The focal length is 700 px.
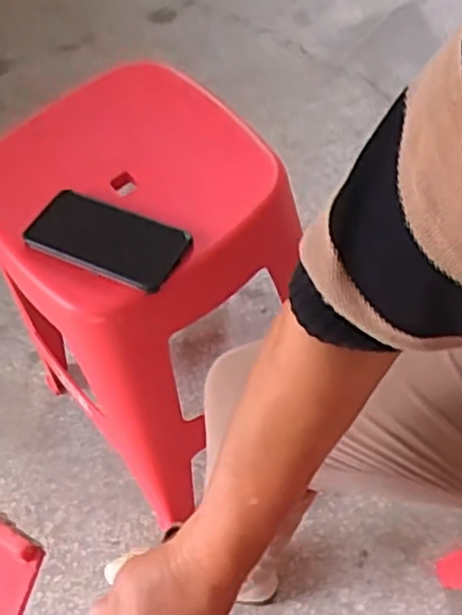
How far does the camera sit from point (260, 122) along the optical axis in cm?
144.9

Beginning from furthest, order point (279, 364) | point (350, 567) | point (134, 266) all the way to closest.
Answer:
1. point (350, 567)
2. point (134, 266)
3. point (279, 364)

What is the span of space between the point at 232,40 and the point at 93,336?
107.4 cm

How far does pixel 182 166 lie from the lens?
81.5 cm

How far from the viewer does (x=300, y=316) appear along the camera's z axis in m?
0.385

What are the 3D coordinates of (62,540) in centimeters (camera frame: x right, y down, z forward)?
(-26.0, 35.8, 104.9)

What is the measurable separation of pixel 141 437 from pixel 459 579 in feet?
1.563

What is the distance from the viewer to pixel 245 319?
48.91 inches

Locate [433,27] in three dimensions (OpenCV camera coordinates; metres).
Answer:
(0.405, -0.535, 1.536)

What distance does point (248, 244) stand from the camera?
0.760m

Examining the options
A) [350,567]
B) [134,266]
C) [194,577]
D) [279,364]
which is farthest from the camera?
[350,567]

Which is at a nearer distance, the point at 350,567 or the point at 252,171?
the point at 252,171

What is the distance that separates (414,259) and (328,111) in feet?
3.857

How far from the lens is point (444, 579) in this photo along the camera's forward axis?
92.7cm

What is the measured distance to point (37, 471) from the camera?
1121 mm

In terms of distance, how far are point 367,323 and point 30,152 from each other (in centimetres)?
55.4

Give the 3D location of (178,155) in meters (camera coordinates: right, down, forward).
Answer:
(-0.054, -0.156, 0.822)

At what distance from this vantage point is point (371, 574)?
96.0 cm

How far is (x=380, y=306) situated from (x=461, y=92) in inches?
4.29

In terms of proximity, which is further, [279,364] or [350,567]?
[350,567]

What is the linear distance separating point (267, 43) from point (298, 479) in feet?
4.259

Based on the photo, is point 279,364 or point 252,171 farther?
point 252,171

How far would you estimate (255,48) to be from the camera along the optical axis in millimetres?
1583
